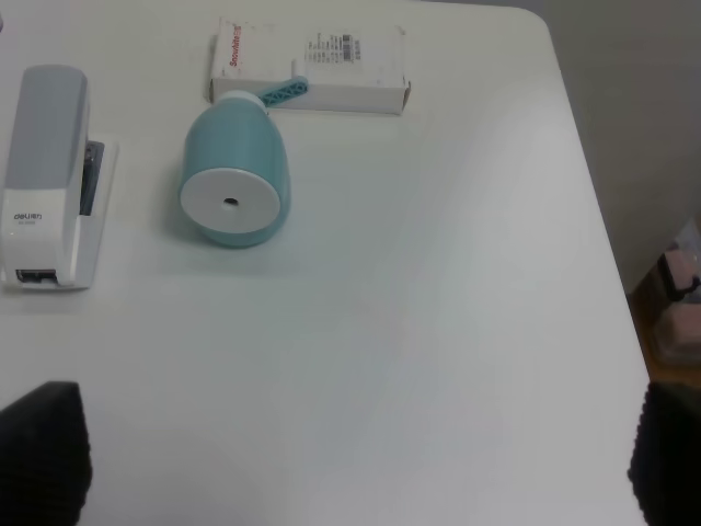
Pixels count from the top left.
**Question:** If the gripper moved a little to the left in this view, would it get closer to the stapler?
**Answer:** Yes

**Question:** Pulling the stapler toward the side edge of the photo it's closest to: left or right?
**Answer:** Left

